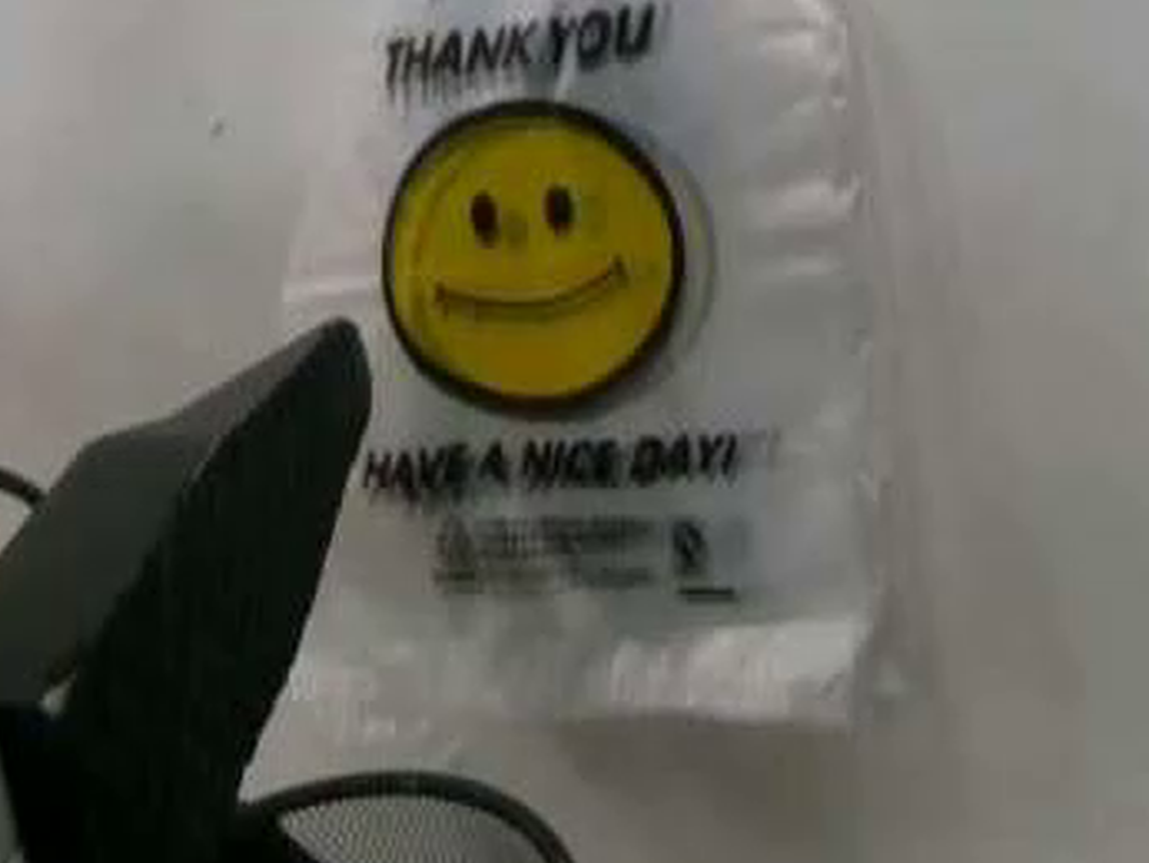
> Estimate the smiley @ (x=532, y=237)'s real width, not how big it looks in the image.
157 millimeters
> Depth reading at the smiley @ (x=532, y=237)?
538 millimeters
